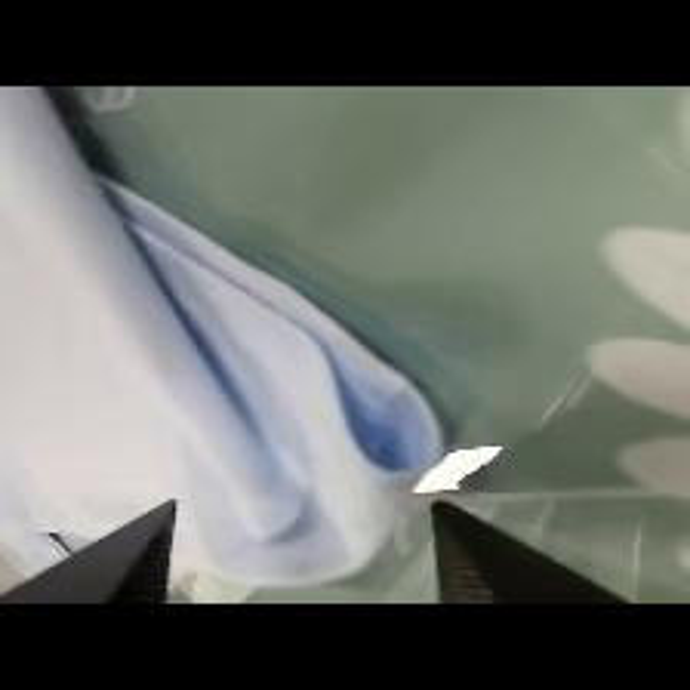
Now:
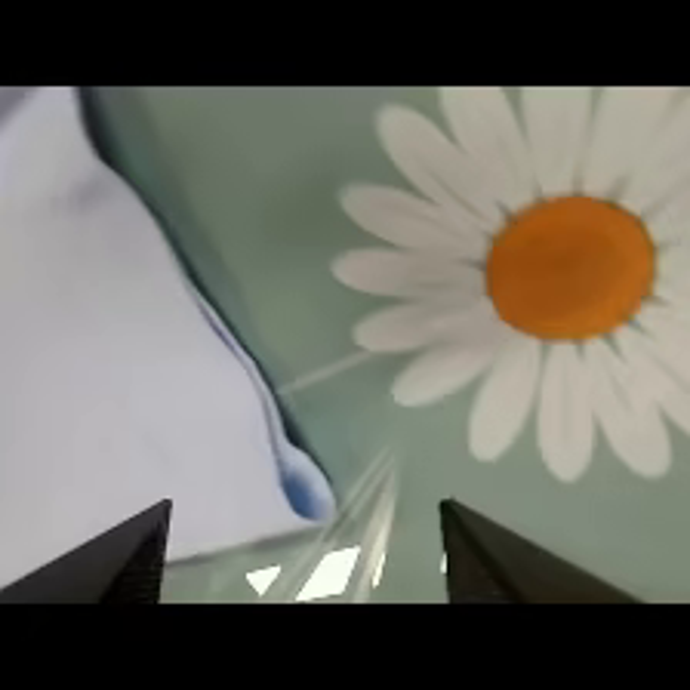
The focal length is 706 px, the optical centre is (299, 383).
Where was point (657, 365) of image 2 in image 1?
out of view
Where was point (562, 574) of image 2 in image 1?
on the gripper
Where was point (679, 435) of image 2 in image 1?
out of view
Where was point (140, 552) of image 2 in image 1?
on the gripper
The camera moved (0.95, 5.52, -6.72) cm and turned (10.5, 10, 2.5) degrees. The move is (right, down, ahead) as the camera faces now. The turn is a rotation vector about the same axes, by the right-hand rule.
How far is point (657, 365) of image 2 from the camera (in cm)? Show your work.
Same point in image 1: out of view, so can't triangulate
Depth ≈ 18.1 cm
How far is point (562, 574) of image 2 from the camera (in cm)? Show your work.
Same point in image 1: it moves with the camera, so can't triangulate
Depth ≈ 14.5 cm
